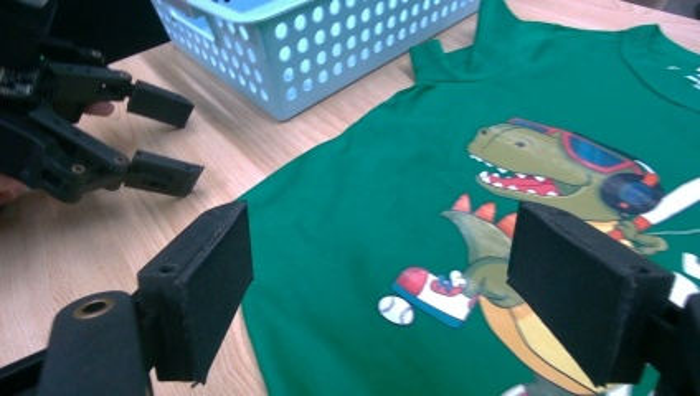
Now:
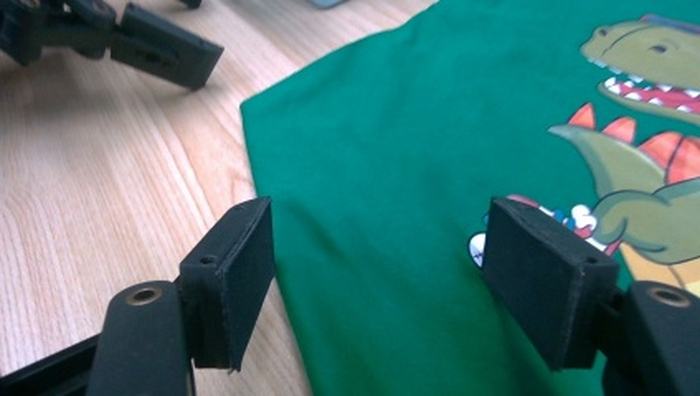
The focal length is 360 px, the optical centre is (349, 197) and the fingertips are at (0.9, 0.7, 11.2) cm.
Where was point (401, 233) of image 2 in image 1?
[332, 301]
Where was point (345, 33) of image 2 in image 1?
[299, 143]
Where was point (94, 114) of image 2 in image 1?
[112, 221]
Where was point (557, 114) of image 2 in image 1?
[445, 202]
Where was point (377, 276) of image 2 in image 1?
[315, 333]
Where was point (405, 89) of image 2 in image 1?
[341, 190]
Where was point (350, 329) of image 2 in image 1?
[298, 370]
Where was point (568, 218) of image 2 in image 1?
[448, 280]
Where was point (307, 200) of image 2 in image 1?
[270, 283]
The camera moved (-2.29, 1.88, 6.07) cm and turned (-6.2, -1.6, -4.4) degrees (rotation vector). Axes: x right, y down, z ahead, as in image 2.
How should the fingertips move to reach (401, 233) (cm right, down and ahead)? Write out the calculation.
In image 1: (332, 301)
Lens distortion: small
Corrected for the turn = (332, 301) rotated by (6.2, 1.6, 4.4) degrees = (336, 259)
Shift in x = 336 - 401 = -65 px
Pixels from centre = 336 - 349 = -13 px
Depth = (focal length · move right - pixels from centre · move ahead) / shift = (360 · (-2.29) - (-13) · 6.07) / (-65) = (-824.4 - (-78.91)) / (-65) = -745.49 / (-65) = 11.5 cm
Right of the camera = (x - centre x) · depth / focal length = (401 - 349) · 11.5 / 360 = 1.7 cm
Down from the camera = (y - centre y) · depth / focal length = (233 - 197) · 11.5 / 360 = 1.1 cm
From the fingertips = (right, down, depth) - fingertips = (1.7, 1.1, 11.5) - (0.9, 0.7, 11.2) = (0.8, 0.4, 0.3) cm
Between the fingers? yes
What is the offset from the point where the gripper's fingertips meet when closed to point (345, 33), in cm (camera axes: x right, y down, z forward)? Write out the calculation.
In image 1: (299, 143)
Lens distortion: small
Corrected for the turn = (299, 143) rotated by (6.2, 1.6, 4.4) degrees = (314, 99)
Shift in y = 99 - 33 = 66 px
Pixels from centre = 99 - 197 = -98 px
Depth = (focal length · move down - pixels from centre · move ahead) / shift = (360 · 1.88 - (-98) · 6.07) / 66 = (676.8 - (-594.86)) / 66 = 1271.66 / 66 = 19.3 cm
Right of the camera = (x - centre x) · depth / focal length = (345 - 349) · 19.3 / 360 = -0.2 cm
Down from the camera = (y - centre y) · depth / focal length = (33 - 197) · 19.3 / 360 = -8.8 cm
From the fingertips = (right, down, depth) - fingertips = (-0.2, -8.8, 19.3) - (0.9, 0.7, 11.2) = (-1.1, -9.5, 8.1) cm
Between the fingers? no
